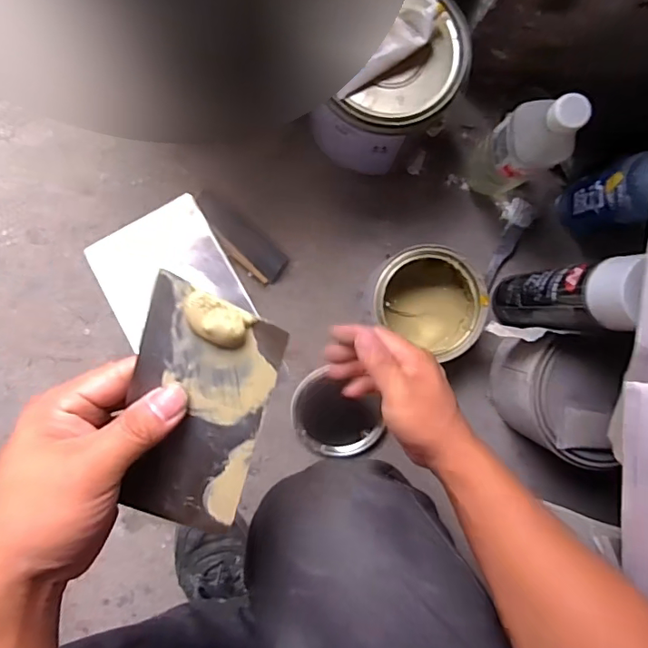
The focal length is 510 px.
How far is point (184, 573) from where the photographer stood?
2.070 ft

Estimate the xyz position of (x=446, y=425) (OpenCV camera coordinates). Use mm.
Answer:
(91, 75, 379)

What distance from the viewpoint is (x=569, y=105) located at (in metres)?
0.448

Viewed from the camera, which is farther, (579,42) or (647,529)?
(579,42)

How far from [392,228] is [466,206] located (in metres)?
0.104

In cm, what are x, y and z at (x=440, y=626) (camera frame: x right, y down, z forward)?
(8.1, 21.0, 35.5)

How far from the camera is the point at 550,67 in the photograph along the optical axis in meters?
0.605

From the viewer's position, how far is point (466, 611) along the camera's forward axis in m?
0.366

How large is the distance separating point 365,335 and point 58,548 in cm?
23.9

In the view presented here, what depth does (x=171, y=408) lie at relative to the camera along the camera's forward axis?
0.264m

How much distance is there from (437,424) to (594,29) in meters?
0.462

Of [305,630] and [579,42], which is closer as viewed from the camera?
[305,630]

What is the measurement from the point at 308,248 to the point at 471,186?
231 mm

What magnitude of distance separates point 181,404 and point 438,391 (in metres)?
0.200

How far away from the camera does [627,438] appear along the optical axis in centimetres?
33.3

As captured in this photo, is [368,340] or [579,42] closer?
[368,340]

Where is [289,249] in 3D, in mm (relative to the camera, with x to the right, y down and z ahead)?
(-45, -97, 662)

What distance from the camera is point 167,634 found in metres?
0.474

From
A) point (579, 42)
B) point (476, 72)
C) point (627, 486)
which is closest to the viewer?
point (627, 486)

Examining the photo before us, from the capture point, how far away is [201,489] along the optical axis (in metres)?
0.285

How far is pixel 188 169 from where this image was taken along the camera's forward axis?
0.660 m

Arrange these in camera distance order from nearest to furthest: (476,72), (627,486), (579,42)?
(627,486), (579,42), (476,72)

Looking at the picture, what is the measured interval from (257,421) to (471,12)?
528mm
